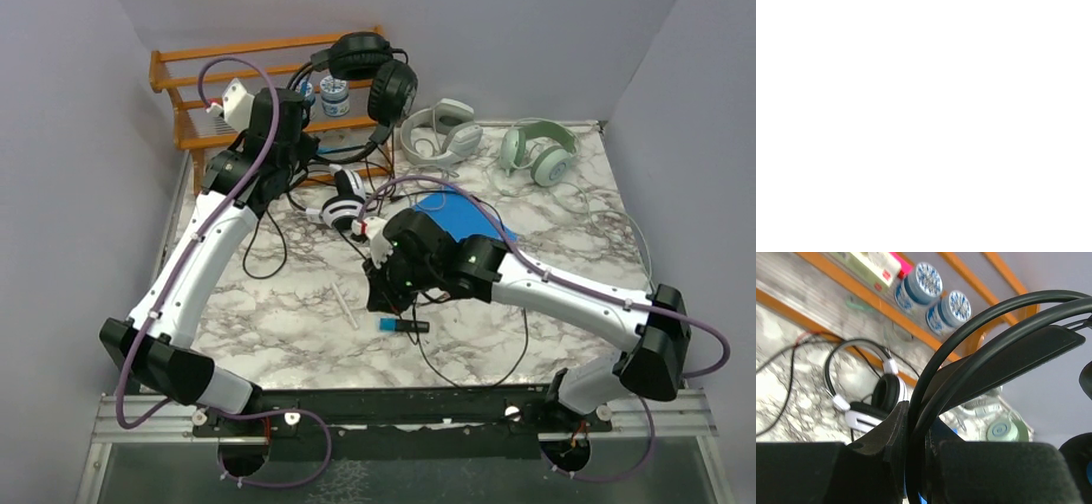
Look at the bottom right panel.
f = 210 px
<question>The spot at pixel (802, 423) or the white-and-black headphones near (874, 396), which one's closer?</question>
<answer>the spot at pixel (802, 423)</answer>
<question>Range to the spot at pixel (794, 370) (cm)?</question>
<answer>41 cm</answer>
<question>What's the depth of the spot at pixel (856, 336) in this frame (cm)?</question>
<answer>49 cm</answer>
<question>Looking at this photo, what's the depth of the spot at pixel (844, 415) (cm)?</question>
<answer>45 cm</answer>
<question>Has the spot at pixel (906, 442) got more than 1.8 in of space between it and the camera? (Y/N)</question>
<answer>Y</answer>
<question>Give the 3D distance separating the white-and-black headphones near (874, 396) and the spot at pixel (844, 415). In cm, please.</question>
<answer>8 cm</answer>
